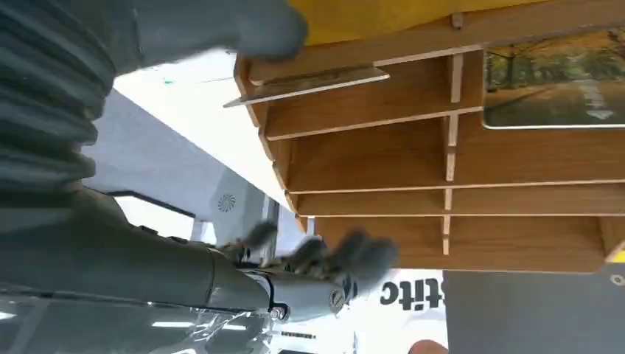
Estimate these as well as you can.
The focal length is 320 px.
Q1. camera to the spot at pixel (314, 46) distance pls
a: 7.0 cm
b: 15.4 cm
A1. b

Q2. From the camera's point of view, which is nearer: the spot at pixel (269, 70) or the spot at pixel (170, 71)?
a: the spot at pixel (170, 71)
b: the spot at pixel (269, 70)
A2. b

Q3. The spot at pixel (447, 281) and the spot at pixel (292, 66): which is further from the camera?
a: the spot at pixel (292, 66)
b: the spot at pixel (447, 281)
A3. b

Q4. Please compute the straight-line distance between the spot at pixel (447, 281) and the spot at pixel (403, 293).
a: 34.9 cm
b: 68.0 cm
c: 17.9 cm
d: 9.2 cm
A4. b

